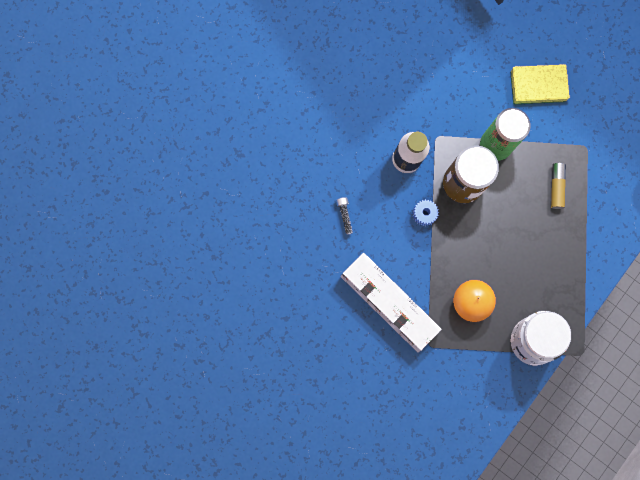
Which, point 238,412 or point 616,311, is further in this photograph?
point 616,311

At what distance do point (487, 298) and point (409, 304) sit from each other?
119 mm

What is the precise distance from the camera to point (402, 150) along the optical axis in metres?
2.297

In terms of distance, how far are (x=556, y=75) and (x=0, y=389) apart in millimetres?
991

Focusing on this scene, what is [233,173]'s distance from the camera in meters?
2.360

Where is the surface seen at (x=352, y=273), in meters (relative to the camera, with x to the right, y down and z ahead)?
(0.050, 0.051, 2.311)

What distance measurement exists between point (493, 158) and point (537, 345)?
0.940ft

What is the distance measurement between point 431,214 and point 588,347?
3.304 ft

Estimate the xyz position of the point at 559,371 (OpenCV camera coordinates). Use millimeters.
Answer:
(509, 279, 3219)

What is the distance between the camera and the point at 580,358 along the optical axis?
3228mm

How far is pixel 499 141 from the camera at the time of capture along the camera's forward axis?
2289mm

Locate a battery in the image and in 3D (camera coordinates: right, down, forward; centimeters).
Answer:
(558, 185), at (37.4, -8.5, 237.5)

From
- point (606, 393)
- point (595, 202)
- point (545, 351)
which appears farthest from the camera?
point (606, 393)

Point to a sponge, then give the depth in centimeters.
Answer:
[539, 84], 239.9 centimeters

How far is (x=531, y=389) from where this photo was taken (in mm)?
2340

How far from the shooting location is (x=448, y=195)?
7.782ft

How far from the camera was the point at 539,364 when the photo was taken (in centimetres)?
232.5

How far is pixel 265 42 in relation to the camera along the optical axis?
7.872 ft

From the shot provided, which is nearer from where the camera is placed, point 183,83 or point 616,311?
point 183,83
